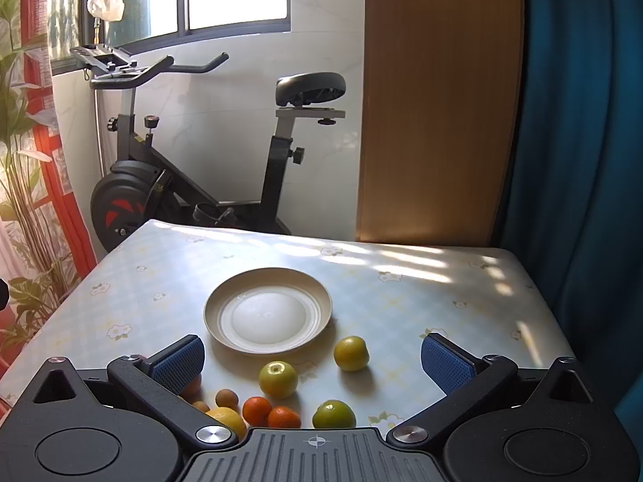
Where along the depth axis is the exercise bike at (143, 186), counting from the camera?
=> 108.6 cm
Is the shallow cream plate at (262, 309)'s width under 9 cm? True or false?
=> False
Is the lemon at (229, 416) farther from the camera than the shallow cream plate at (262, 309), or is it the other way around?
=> The shallow cream plate
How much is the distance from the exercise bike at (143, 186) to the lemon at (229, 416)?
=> 102.5 cm
